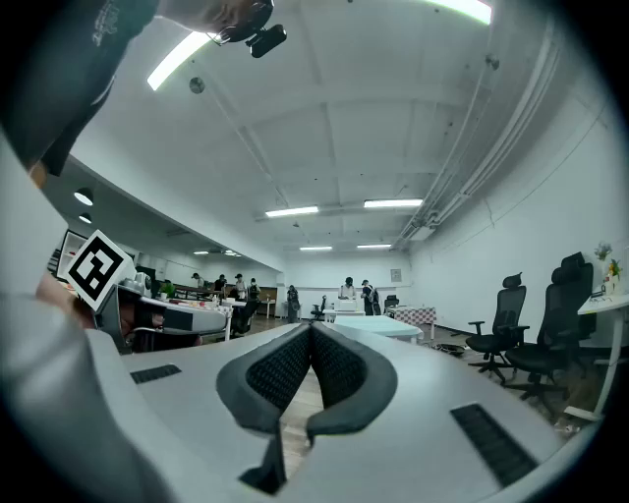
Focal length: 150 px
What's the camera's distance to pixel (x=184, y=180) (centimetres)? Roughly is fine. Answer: 254 centimetres
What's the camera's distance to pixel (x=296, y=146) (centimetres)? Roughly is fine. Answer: 260 centimetres
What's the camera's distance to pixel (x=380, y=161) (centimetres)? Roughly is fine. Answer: 274 centimetres
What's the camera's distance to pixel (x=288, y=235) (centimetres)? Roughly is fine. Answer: 602 centimetres
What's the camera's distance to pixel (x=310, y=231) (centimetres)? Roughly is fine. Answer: 572 centimetres
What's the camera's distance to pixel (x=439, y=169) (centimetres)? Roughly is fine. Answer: 250 centimetres
